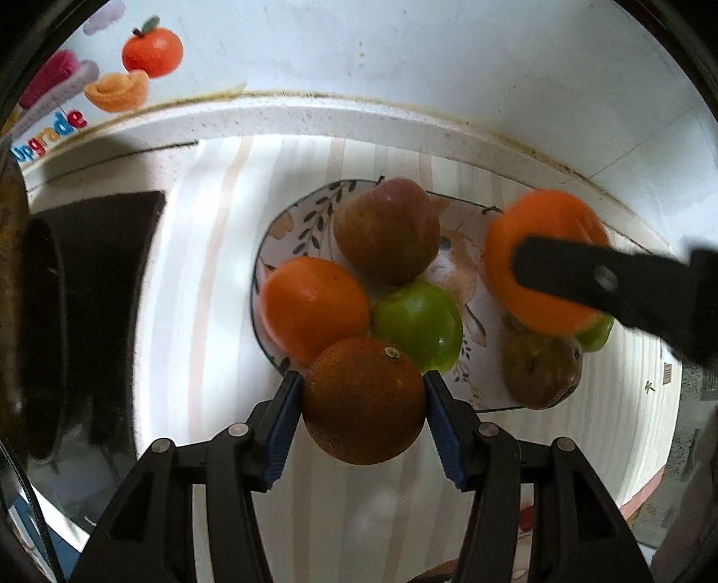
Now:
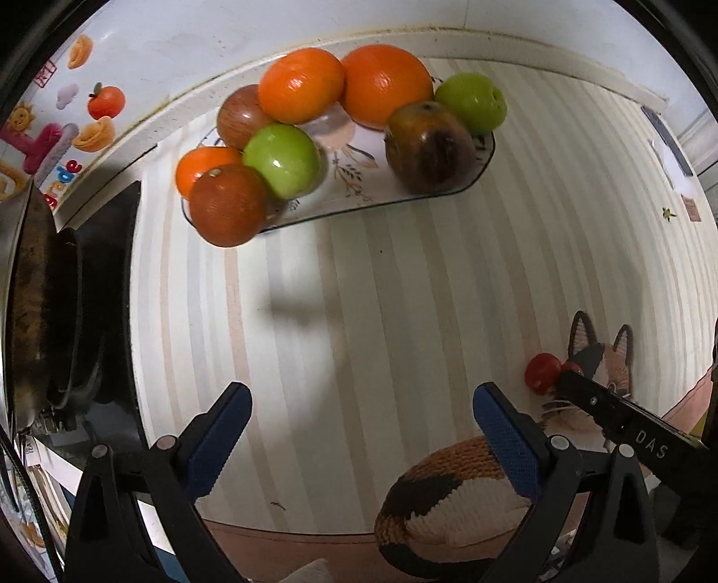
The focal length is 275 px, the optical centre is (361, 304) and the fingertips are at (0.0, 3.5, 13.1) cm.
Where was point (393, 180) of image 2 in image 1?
[498, 374]
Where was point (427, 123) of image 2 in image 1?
[570, 370]
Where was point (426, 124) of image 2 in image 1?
[569, 372]
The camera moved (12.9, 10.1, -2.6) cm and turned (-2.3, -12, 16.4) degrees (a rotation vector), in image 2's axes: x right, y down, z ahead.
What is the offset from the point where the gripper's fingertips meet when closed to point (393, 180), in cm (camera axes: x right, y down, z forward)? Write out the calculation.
In image 1: (498, 374)
Lens distortion: too large to triangulate
Estimated depth ≈ 19.6 cm
Right of the camera ≈ 2.5 cm
Down from the camera ≈ -9.6 cm
Offset = (right, down, depth) − fingertips = (2.5, -9.6, 19.6) − (0.0, 3.5, 13.1) = (2.5, -13.1, 6.5) cm
If I closed now, would that point be between the fingertips? no
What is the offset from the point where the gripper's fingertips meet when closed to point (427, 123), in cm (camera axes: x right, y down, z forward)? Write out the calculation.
In image 1: (570, 370)
Lens distortion: too large to triangulate
Estimated depth ≈ 13.1 cm
Right of the camera ≈ 3.8 cm
Down from the camera ≈ -10.5 cm
Offset = (right, down, depth) − fingertips = (3.8, -10.5, 13.1) − (0.0, 3.5, 13.1) = (3.8, -14.0, 0.0) cm
If I closed now, would that point be between the fingertips? no
